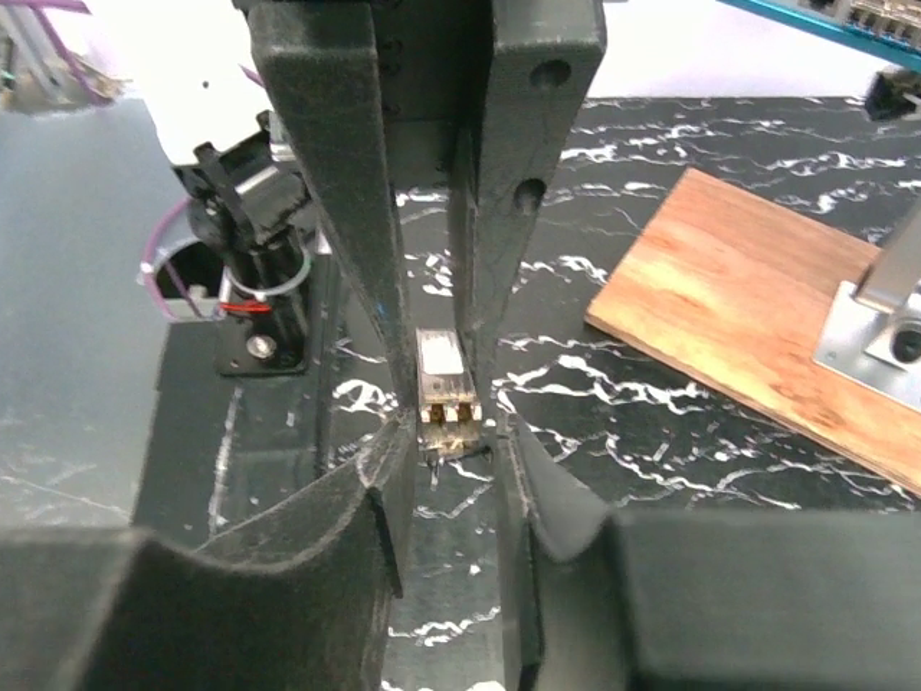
Input: After a pan to centre the silver metal bracket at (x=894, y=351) that stops halfway, on which side of centre does the silver metal bracket remain, right or left?
Output: right
Input: To tow the silver metal bracket toward the nearer side edge of the picture, do you pull it left?
Output: no
Input: Turning the photo upside down by spinning it 180 degrees, on which side would the wooden board at (x=715, y=298) appear, right or left?
Output: left
